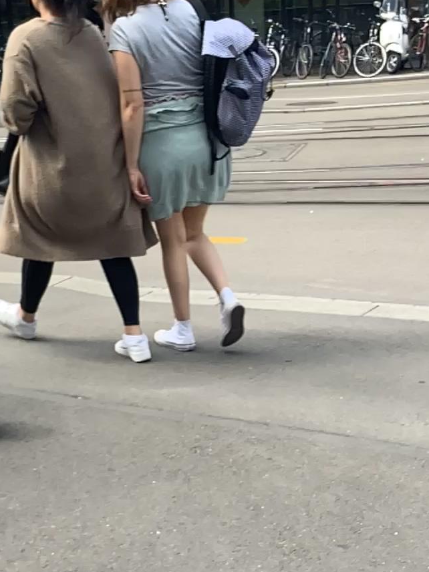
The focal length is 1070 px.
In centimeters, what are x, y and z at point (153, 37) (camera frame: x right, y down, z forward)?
(-24, -97, 427)

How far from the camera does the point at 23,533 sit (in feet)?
9.81

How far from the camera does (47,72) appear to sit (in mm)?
4371

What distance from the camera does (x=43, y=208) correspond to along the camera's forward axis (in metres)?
4.43

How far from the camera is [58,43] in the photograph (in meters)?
4.36

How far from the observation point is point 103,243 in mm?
4435

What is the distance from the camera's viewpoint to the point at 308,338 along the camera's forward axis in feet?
15.4

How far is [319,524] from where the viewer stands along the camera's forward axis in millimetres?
2961

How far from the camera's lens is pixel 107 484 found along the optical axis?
3.27m

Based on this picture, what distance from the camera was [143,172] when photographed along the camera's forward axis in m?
4.36

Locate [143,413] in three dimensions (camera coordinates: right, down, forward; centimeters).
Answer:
(-26, 46, 385)
